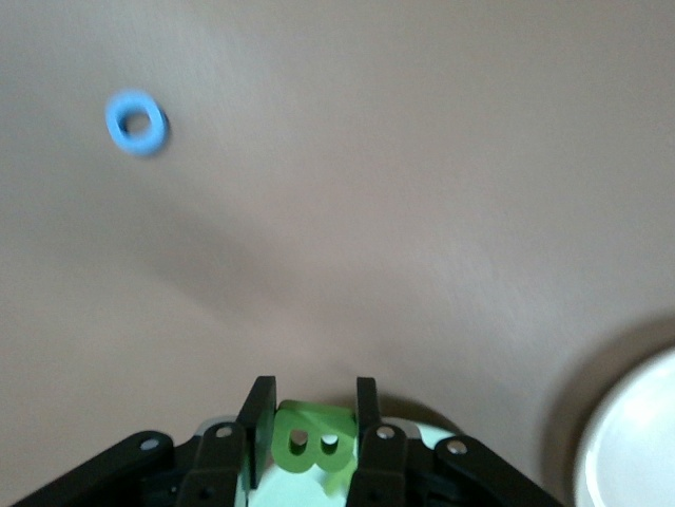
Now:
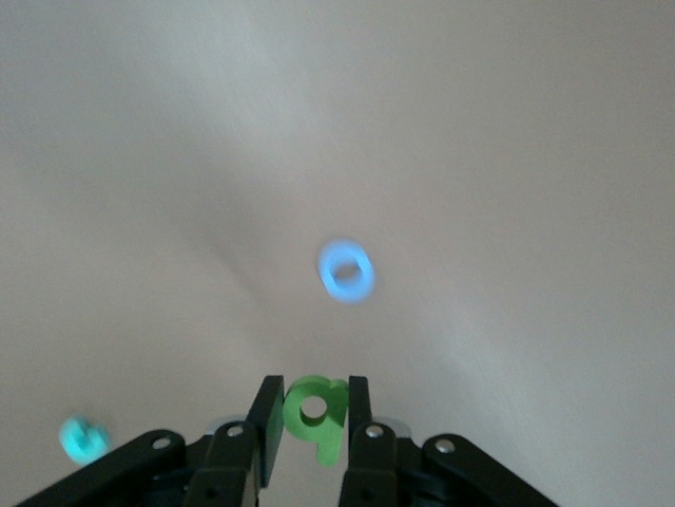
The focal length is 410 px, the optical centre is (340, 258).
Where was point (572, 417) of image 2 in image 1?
[428, 229]
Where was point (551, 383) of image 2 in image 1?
[392, 199]
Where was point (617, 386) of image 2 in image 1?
[465, 180]
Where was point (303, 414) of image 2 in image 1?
moved
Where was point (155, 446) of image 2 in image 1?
on the gripper
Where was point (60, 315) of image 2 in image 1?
out of view
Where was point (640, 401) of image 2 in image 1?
[496, 190]
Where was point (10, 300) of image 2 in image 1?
out of view
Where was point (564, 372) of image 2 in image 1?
[403, 182]
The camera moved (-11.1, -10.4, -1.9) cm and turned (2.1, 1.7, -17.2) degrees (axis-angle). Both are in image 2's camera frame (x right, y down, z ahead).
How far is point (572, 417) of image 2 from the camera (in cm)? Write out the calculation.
In image 1: (428, 229)
Lens distortion: small
Without the rotation = (428, 229) rotated by (-2.1, -1.7, 17.2) degrees = (418, 269)
Parallax in x = 418 − 572 = -154 px
Pixels from centre = 418 − 340 = 78 px
Depth = (focal length × move right − pixels from centre × move ahead) ÷ parallax = (410 × (-11.1) − 78 × (-1.9)) ÷ (-154) = (-4551 − (-148.2)) ÷ (-154) = -4402.8 ÷ (-154) = 28.6 cm
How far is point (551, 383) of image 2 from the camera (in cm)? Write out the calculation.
In image 1: (392, 199)
Lens distortion: small
Without the rotation = (392, 199) rotated by (-2.1, -1.7, 17.2) degrees = (392, 230)
Parallax in x = 392 − 551 = -159 px
Pixels from centre = 392 − 340 = 52 px
Depth = (focal length × move right − pixels from centre × move ahead) ÷ parallax = (410 × (-11.1) − 52 × (-1.9)) ÷ (-159) = (-4551 − (-98.8)) ÷ (-159) = -4452.2 ÷ (-159) = 28.0 cm
